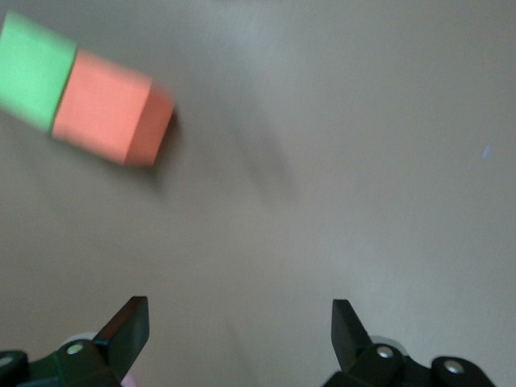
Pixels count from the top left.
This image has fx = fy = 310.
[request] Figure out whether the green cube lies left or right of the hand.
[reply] Left.
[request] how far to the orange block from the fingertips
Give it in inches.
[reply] Approx. 6.8 inches.
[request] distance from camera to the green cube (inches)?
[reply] Approx. 9.2 inches.
